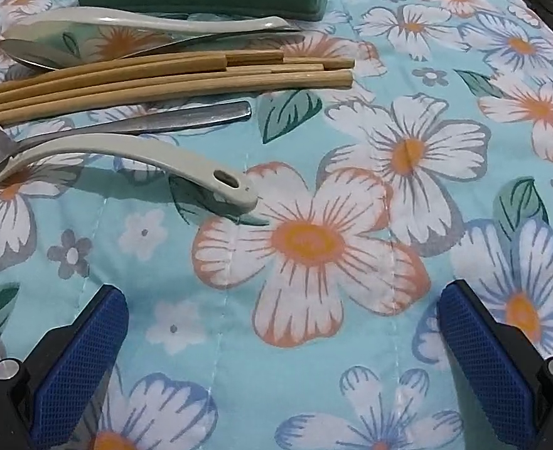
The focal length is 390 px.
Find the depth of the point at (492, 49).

around 18.2 cm

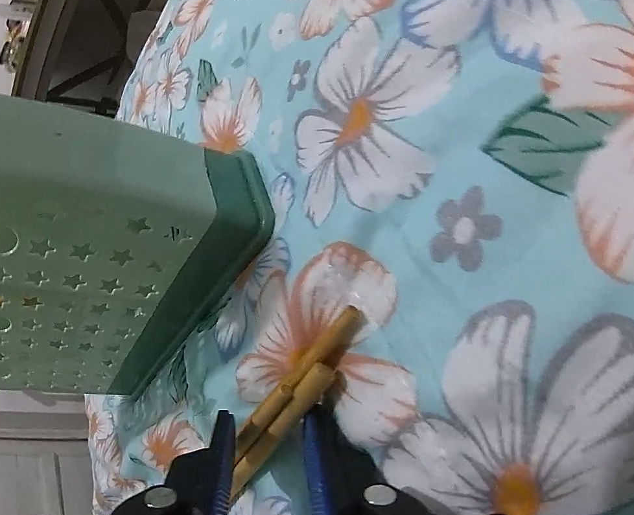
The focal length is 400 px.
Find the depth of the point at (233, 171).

around 16.3 cm

